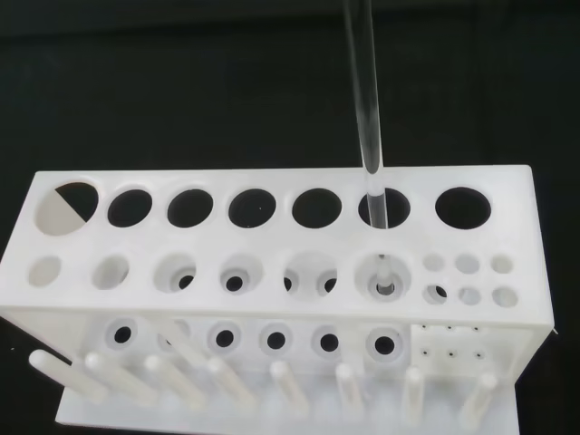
Estimate the distance from the camera to the point at (107,248). 0.240 metres
From the camera, how far is the point at (400,240)? 0.221 metres
please estimate depth for the white test tube rack at (272,245) 0.229 metres
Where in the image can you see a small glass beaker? There isn't a small glass beaker in this view.
